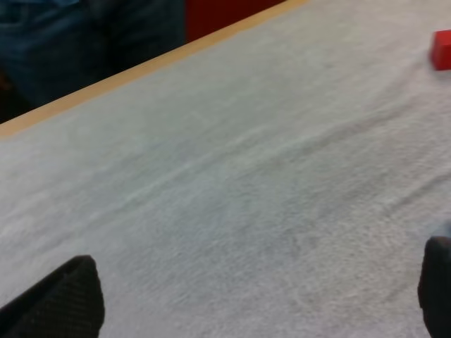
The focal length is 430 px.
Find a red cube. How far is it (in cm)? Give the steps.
Location: (440, 53)
Edges: (440, 31), (440, 70)
Span in pixels = 70 - 31 = 39 px
Actual span ~ 5.2 cm
Depth = focal length * actual span / span in pixels = 430 * 5.2 / 39 = 57.3 cm
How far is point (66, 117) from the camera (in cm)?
65.2
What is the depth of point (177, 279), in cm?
42.4
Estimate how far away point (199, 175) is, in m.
0.520
